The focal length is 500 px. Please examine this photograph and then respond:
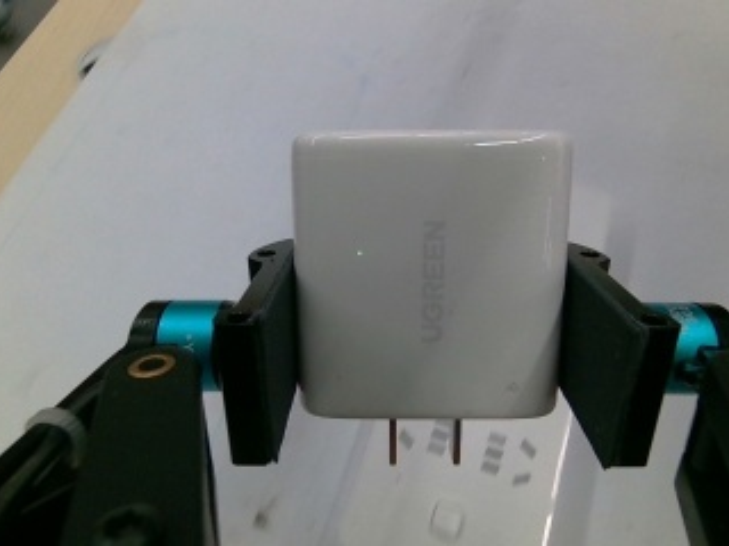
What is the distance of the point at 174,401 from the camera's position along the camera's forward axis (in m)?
0.064

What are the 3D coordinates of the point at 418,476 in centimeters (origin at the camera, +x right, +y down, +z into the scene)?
(2.3, 8.9, 21.4)

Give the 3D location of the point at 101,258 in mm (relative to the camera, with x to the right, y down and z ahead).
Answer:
(-160, -9, 305)

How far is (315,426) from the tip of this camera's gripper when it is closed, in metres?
0.163

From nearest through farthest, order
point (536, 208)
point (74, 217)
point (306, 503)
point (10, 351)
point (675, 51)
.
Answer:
point (536, 208) < point (306, 503) < point (10, 351) < point (74, 217) < point (675, 51)

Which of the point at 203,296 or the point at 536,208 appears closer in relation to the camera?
the point at 536,208

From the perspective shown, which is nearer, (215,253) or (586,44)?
(215,253)

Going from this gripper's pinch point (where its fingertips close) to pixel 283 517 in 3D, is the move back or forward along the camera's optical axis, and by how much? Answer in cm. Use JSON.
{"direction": "forward", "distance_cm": 12.5}

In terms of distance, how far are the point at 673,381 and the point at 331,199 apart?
6.3 centimetres

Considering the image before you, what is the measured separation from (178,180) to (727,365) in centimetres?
31.7

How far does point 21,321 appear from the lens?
0.953ft

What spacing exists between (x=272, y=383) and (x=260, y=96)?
31.0 centimetres

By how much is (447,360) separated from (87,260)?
0.932ft

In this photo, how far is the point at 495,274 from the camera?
0.086m

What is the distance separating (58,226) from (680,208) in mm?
387

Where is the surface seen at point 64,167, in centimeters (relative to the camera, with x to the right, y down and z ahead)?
(-20.0, -7.1, 33.5)

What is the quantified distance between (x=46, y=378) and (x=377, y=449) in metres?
0.190

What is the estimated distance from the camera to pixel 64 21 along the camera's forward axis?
0.409 metres

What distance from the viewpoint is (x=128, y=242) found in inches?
12.13

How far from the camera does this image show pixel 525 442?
8.61 inches

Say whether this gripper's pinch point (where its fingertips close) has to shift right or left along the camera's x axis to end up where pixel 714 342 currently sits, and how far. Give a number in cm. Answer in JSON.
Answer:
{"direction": "right", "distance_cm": 4.3}

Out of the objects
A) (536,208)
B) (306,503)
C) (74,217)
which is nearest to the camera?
(536,208)

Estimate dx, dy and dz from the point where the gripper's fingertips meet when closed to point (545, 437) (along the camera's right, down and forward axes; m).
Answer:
(0.069, 0.067, 0.106)

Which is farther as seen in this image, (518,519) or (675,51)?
(675,51)

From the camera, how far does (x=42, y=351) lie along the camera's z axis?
0.926 ft

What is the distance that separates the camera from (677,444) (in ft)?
0.782

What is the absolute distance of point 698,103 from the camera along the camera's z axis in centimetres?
32.4
